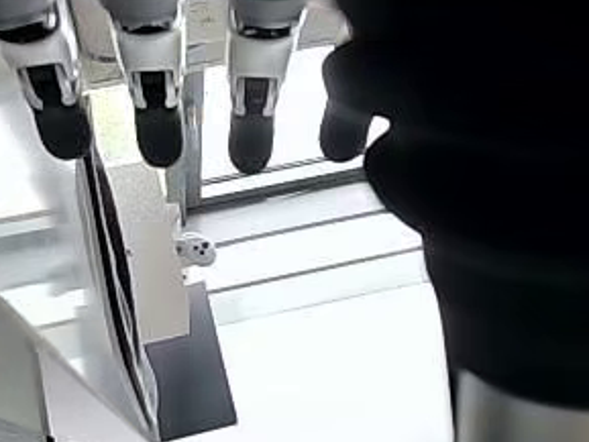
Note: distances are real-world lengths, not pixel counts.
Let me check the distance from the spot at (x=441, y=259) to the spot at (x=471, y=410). ~20 millimeters
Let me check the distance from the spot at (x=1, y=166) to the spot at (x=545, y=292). ~154 millimeters
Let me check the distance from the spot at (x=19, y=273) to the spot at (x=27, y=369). ~45 millimeters
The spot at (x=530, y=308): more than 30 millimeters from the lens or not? Yes
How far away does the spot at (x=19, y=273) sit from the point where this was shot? ~162 millimeters
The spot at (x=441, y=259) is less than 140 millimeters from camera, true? Yes
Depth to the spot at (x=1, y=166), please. ~171 millimeters
